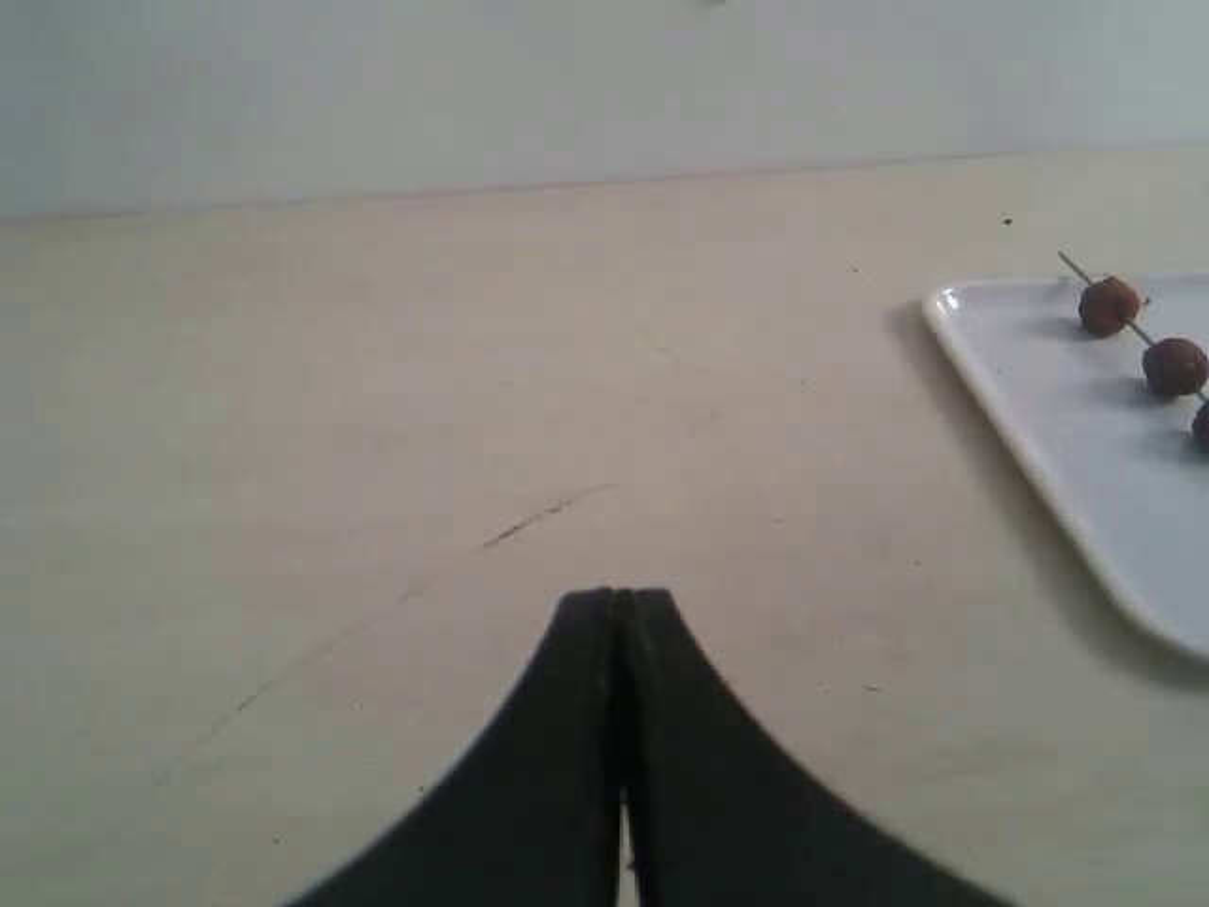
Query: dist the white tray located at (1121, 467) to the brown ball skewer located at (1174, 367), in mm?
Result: 71 mm.
